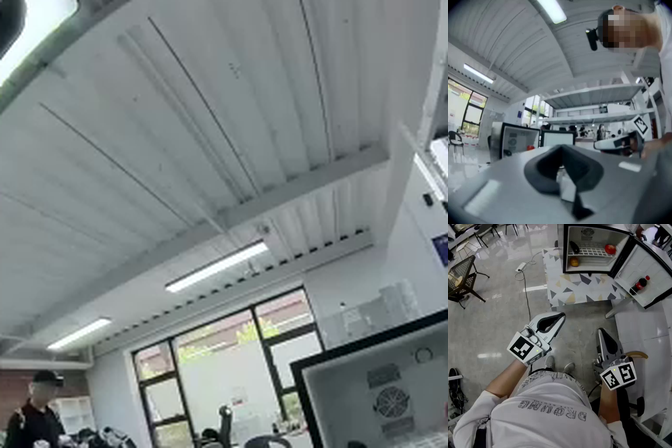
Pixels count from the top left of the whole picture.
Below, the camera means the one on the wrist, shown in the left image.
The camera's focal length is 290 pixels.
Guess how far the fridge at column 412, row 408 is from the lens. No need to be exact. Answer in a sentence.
Seen from the camera, the fridge at column 412, row 408 lies at a depth of 56 centimetres.
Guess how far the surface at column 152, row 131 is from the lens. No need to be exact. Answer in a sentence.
Seen from the camera, the surface at column 152, row 131 lies at a depth of 197 centimetres.
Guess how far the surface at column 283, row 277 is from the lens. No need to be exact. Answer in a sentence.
Seen from the camera, the surface at column 283, row 277 lies at a depth of 422 centimetres.
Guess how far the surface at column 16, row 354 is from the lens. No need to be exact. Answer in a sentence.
Seen from the camera, the surface at column 16, row 354 lies at a depth of 357 centimetres.
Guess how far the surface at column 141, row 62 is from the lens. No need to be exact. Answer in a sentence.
Seen from the camera, the surface at column 141, row 62 lies at a depth of 158 centimetres.
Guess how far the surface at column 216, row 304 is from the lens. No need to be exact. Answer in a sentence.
Seen from the camera, the surface at column 216, row 304 lies at a depth of 430 centimetres.
